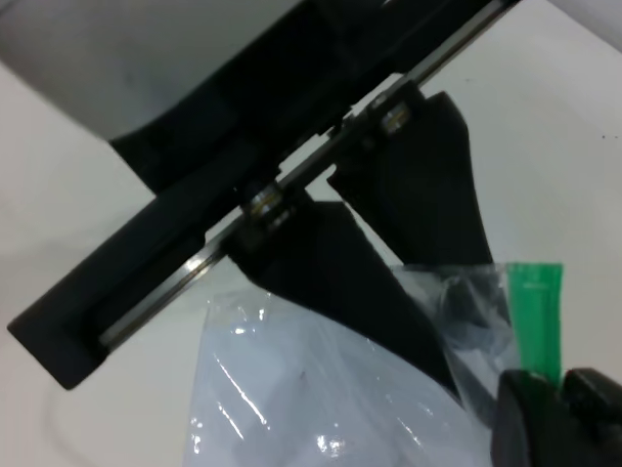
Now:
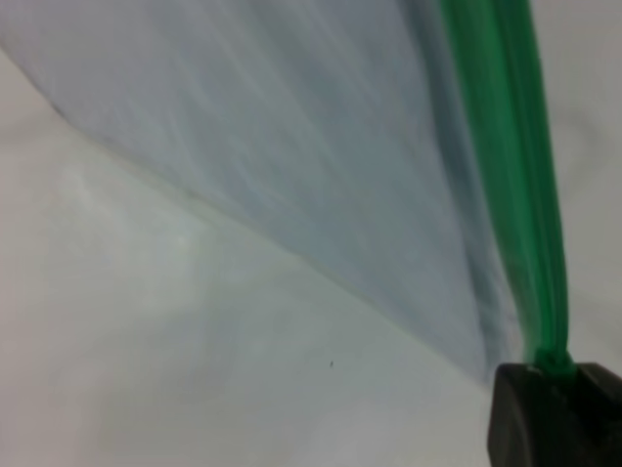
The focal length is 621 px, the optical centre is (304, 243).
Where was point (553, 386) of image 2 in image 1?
on the gripper
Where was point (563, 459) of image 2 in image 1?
on the gripper
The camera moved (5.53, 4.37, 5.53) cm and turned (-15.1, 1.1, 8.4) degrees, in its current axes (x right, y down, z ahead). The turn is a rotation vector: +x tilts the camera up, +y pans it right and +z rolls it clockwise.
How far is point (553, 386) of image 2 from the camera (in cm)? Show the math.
In image 1: it moves with the camera, so can't triangulate
Estimated depth: about 11.5 cm
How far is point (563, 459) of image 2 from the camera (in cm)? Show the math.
In image 1: it moves with the camera, so can't triangulate
Estimated depth: about 9.3 cm
